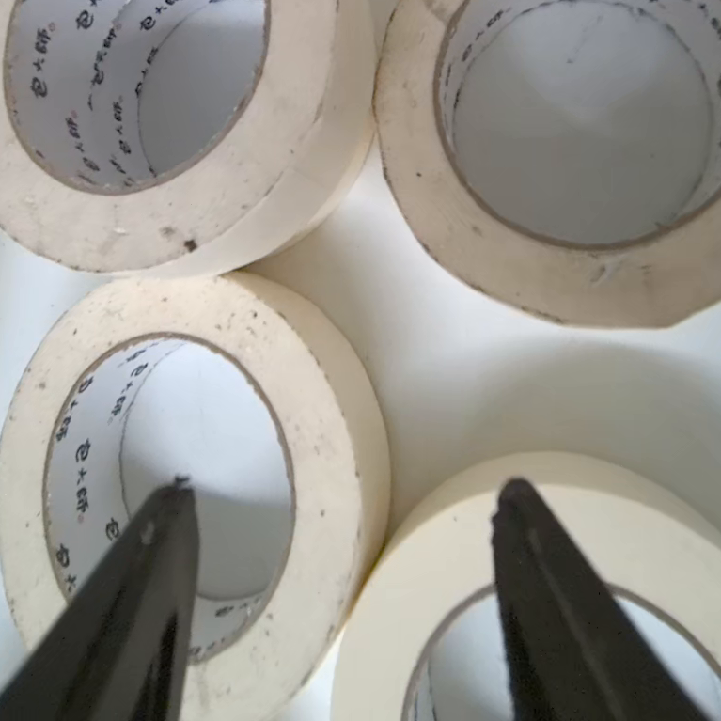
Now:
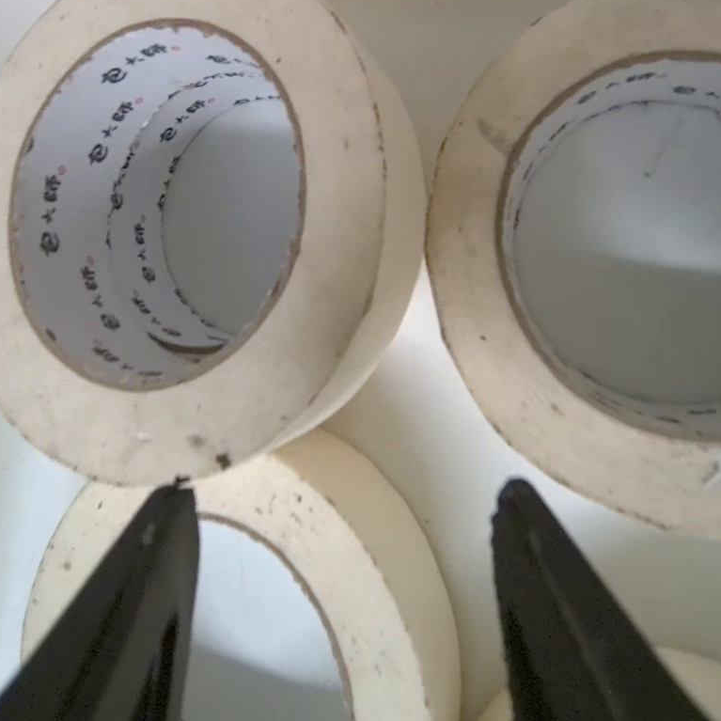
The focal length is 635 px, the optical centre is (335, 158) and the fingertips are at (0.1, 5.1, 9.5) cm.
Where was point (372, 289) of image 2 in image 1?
[323, 104]
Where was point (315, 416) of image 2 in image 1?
[272, 230]
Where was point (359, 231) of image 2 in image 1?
[314, 55]
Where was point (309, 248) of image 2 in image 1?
[271, 69]
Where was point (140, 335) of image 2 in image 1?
[117, 180]
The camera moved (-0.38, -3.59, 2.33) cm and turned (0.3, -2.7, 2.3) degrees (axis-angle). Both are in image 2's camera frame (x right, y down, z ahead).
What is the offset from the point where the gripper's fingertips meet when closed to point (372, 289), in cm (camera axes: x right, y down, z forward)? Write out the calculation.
Same point in image 1: (323, 104)
Lens distortion: small
Corrected for the turn = (323, 104) rotated by (-0.3, 2.7, -2.3) degrees = (351, 107)
Shift in y = 107 − 289 = -182 px
Pixels from centre = 107 − 158 = -51 px
Depth = (focal length × move down − pixels from centre × move ahead) ÷ shift = (635 × (-3.59) − (-51) × 2.33) ÷ (-182) = (-2279.65 − (-118.83)) ÷ (-182) = -2160.82 ÷ (-182) = 11.9 cm
Right of the camera ≈ 0.7 cm
Down from the camera ≈ 2.3 cm
Offset = (right, down, depth) − fingertips = (0.7, 2.3, 11.9) − (0.1, 5.1, 9.5) = (0.6, -2.8, 2.4) cm
Between the fingers? no
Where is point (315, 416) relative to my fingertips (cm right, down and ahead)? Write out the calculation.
Same point in image 1: (272, 230)
Lens distortion: small
Corrected for the turn = (272, 230) rotated by (-0.3, 2.7, -2.3) degrees = (305, 235)
Shift in y = 235 − 416 = -181 px
Pixels from centre = 235 − 158 = 77 px
Depth = (focal length × move down − pixels from centre × move ahead) ÷ shift = (635 × (-3.59) − 77 × 2.33) ÷ (-181) = (-2279.65 − 179.41) ÷ (-181) = -2459.06 ÷ (-181) = 13.6 cm
Right of the camera ≈ -0.4 cm
Down from the camera ≈ 5.2 cm
Offset = (right, down, depth) − fingertips = (-0.4, 5.2, 13.6) − (0.1, 5.1, 9.5) = (-0.5, 0.1, 4.1) cm
Between the fingers? no
